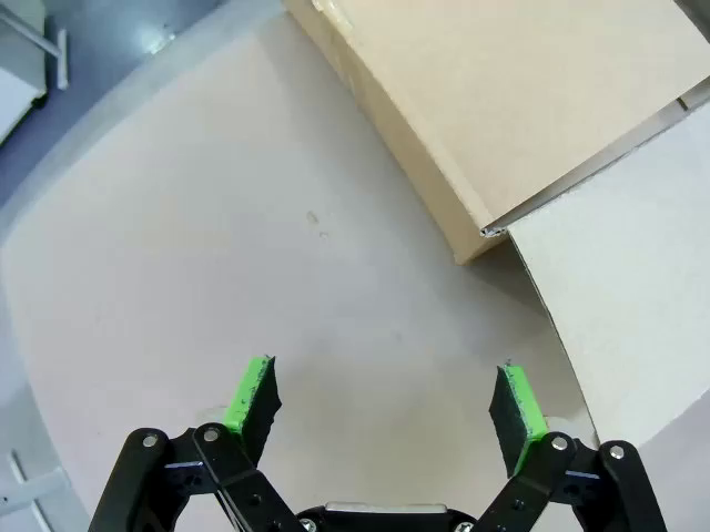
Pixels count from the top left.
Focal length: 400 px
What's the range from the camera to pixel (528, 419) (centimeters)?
10.7

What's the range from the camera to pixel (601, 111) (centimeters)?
13.4

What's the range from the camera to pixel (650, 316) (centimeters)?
12.6

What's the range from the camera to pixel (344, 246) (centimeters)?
25.1

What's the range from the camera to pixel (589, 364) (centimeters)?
12.9

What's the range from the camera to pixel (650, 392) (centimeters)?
12.3

